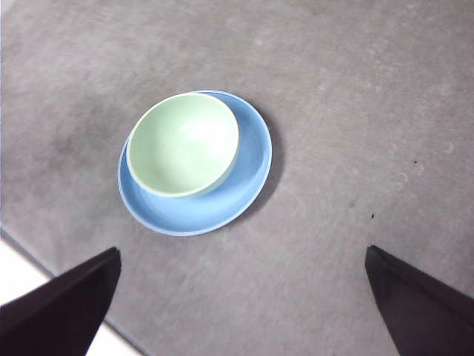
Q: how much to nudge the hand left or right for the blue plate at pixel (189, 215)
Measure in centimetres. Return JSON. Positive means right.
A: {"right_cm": -6.4}
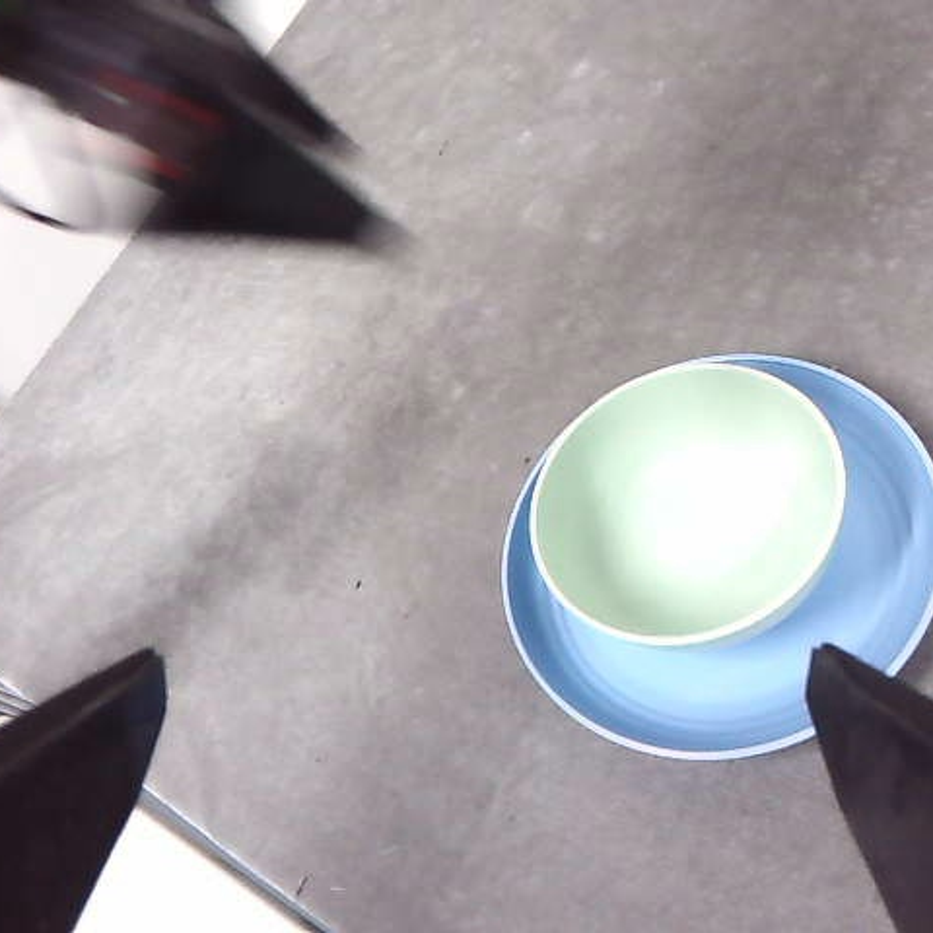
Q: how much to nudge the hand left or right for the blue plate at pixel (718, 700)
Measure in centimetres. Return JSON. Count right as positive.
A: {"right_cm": 9.9}
